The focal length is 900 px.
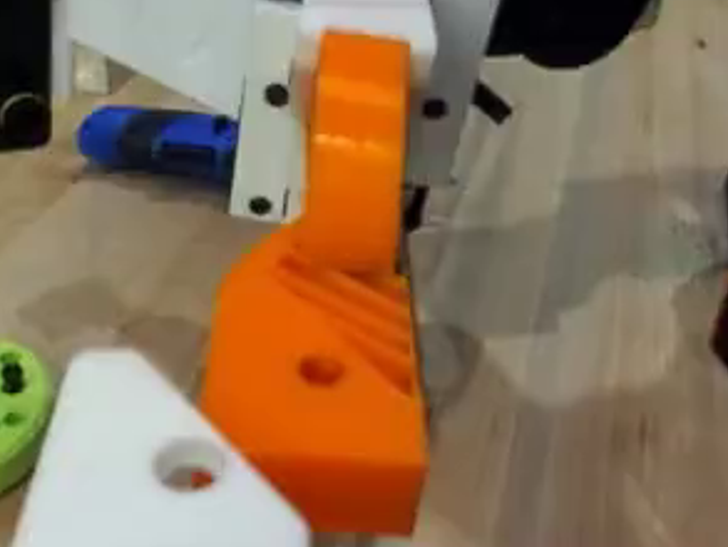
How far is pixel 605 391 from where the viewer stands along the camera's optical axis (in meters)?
0.421

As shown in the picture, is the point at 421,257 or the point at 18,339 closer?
the point at 18,339

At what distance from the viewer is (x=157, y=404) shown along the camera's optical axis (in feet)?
0.446

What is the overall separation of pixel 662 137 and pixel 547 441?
31.9cm

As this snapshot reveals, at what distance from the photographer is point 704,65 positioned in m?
0.744

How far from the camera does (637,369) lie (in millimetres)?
436

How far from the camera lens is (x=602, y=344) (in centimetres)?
44.9

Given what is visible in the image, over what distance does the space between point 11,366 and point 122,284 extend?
0.319ft

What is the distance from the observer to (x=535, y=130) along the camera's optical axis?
632 mm

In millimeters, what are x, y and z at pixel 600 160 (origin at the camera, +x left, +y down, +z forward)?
(-154, -75, 603)

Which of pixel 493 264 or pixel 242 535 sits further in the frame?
pixel 493 264

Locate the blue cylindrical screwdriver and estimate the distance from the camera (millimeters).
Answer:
(157, 142), 528 millimeters

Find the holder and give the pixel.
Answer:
[140,498]

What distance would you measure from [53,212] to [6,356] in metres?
0.152

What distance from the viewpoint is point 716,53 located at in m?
0.765

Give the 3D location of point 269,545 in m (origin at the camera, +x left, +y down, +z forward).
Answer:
(0.011, 0.031, 0.105)

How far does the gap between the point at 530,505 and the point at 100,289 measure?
23.6 cm

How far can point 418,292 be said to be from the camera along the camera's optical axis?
1.549ft

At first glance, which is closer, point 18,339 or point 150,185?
point 18,339
